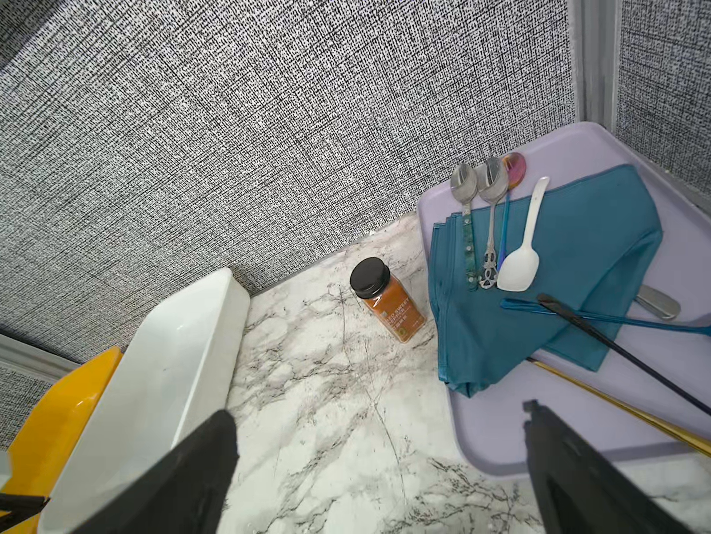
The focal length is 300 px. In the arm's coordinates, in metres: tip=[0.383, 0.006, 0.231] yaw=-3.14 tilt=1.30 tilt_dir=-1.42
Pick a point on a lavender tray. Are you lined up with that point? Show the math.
Lavender tray: at (702, 269)
Spot straight below the gripper: (512, 525)
Gap right in the picture ≈ 0.213 m
Gap up in the picture ≈ 0.154 m
Picture right, in the arm's axes = (cos(yaw), sin(yaw)) = (cos(-3.14), sin(-3.14)) = (-1.000, -0.002)
Picture up, in the arm's axes = (-sin(yaw), cos(yaw)) = (0.002, -1.000)
Move = gap right * picture right + gap up * picture up = 0.213 * (-1.000, -0.002) + 0.154 * (0.002, -1.000) = (-0.213, -0.154) m
Target = tip + move = (0.383, 0.006) + (-0.213, -0.154) = (0.170, -0.148) m
Length of the move = sqrt((-0.213)^2 + (-0.154)^2) = 0.263 m
Lined up (within 0.02 m)? 0.263 >= 0.02, so no
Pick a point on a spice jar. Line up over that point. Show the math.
Spice jar: at (376, 286)
Spot straight below the gripper: (512, 525)
Gap right in the picture ≈ -0.067 m
Gap up in the picture ≈ 0.172 m
Picture right, in the arm's axes = (cos(yaw), sin(yaw)) = (cos(-3.14), sin(-3.14)) = (-1.000, -0.002)
Picture up, in the arm's axes = (-sin(yaw), cos(yaw)) = (0.002, -1.000)
Move = gap right * picture right + gap up * picture up = -0.067 * (-1.000, -0.002) + 0.172 * (0.002, -1.000) = (0.067, -0.172) m
Target = tip + move = (0.383, 0.006) + (0.067, -0.172) = (0.450, -0.166) m
Length of the move = sqrt(0.067^2 + (-0.172)^2) = 0.185 m
Lined up before the move (within 0.02 m)? 0.185 >= 0.02, so no
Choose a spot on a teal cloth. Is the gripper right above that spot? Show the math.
Teal cloth: at (598, 230)
Spot straight below the gripper: (512, 525)
Gap right in the picture ≈ 0.161 m
Gap up in the picture ≈ 0.221 m
Picture right, in the arm's axes = (cos(yaw), sin(yaw)) = (cos(-3.14), sin(-3.14)) = (-1.000, -0.002)
Picture up, in the arm's axes = (-sin(yaw), cos(yaw)) = (0.002, -1.000)
Move = gap right * picture right + gap up * picture up = 0.161 * (-1.000, -0.002) + 0.221 * (0.002, -1.000) = (-0.161, -0.221) m
Target = tip + move = (0.383, 0.006) + (-0.161, -0.221) = (0.222, -0.215) m
Length of the move = sqrt((-0.161)^2 + (-0.221)^2) = 0.273 m
Lined up (within 0.02 m)? 0.273 >= 0.02, so no
